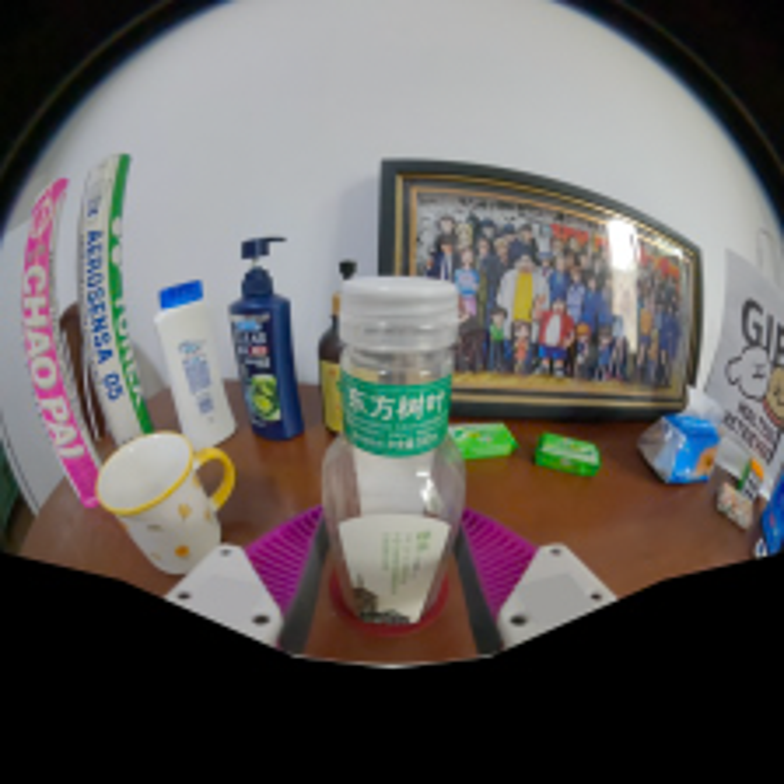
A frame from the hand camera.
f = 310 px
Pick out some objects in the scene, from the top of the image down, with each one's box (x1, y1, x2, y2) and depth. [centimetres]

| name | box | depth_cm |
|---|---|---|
| framed group photo | [378, 161, 704, 420] | 35.6 |
| dark blue pump bottle | [228, 238, 304, 441] | 28.9 |
| brown glass bottle | [318, 259, 357, 434] | 31.4 |
| white bottle blue cap | [158, 280, 203, 308] | 26.3 |
| green packet | [448, 424, 518, 458] | 33.2 |
| white yellow mug | [98, 430, 234, 574] | 18.1 |
| green packet | [536, 434, 602, 476] | 30.4 |

